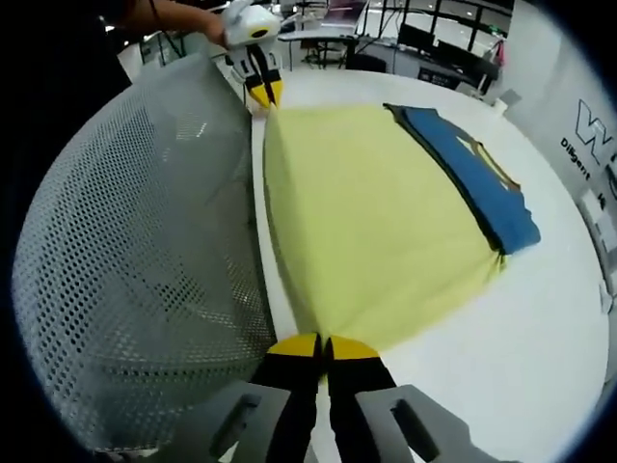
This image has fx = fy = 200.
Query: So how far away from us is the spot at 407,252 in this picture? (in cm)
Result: About 17.5 cm.
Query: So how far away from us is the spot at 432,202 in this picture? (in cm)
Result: About 20.7 cm.
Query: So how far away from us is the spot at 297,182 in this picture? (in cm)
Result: About 20.9 cm.
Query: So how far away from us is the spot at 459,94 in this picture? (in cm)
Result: About 56.2 cm.
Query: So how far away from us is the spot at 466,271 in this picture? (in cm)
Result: About 16.6 cm.
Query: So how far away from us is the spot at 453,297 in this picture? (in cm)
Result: About 15.3 cm.
